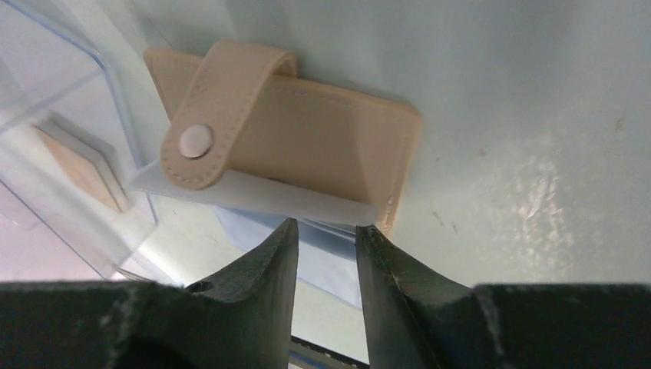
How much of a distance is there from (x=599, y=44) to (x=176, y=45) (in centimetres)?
12.6

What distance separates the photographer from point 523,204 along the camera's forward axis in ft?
0.332

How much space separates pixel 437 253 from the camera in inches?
5.47

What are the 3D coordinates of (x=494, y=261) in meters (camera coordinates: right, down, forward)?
(0.064, 0.029, 0.127)

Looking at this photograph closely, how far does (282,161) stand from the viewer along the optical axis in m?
0.125

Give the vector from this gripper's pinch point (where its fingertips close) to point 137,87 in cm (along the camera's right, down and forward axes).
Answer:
(-8.9, -6.4, 0.5)

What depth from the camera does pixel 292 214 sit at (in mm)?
125

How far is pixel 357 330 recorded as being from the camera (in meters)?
0.266

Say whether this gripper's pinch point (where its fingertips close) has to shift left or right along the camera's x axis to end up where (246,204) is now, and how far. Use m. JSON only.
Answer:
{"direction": "left", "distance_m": 0.030}

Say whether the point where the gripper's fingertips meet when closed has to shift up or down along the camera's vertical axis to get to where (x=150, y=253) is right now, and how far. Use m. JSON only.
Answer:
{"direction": "down", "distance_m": 0.071}

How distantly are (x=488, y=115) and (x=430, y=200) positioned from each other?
41 millimetres

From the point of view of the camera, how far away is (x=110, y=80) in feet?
0.526

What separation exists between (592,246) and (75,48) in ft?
0.735

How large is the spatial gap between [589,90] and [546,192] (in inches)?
1.30

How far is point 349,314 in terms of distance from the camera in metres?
0.245

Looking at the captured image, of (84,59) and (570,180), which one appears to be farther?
(84,59)

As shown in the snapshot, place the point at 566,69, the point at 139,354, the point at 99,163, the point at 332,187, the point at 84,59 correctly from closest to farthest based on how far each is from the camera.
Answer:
the point at 139,354 < the point at 566,69 < the point at 332,187 < the point at 84,59 < the point at 99,163

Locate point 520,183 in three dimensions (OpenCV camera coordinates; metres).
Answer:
(0.056, -0.001, 0.096)

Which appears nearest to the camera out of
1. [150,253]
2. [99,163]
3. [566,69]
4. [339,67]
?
[566,69]

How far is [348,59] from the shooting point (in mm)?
93

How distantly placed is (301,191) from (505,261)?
0.268 feet

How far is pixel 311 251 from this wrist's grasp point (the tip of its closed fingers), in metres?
0.026

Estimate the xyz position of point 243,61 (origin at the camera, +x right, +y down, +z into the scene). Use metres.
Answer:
(-0.023, -0.034, 0.091)

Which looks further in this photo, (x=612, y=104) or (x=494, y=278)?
(x=494, y=278)

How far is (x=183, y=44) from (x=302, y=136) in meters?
0.056

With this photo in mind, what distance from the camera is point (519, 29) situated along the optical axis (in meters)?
0.069

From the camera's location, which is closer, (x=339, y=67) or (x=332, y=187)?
(x=339, y=67)
